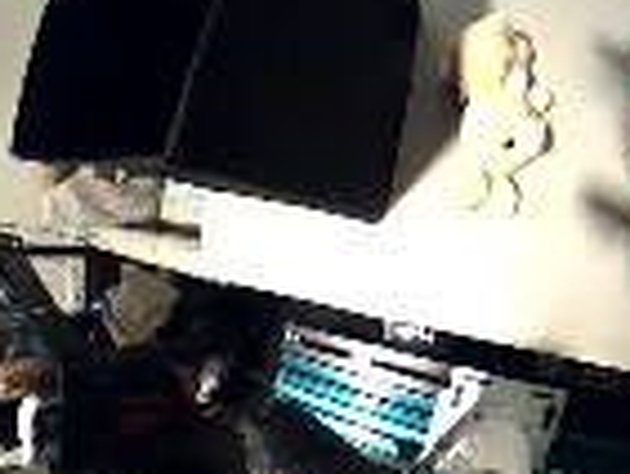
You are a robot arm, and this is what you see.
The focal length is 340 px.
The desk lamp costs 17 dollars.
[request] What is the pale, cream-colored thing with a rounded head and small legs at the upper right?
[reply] It looks like a stuffed toy.
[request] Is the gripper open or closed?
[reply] I can't tell, because the gripper's fingers aren't clearly visible in this photo.
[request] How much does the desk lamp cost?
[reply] The desk lamp costs 17 dollars.
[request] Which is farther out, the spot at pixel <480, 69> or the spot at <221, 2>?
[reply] spot at pixel <480, 69>
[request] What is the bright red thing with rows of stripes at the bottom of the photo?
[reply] It's blue and white, not red.
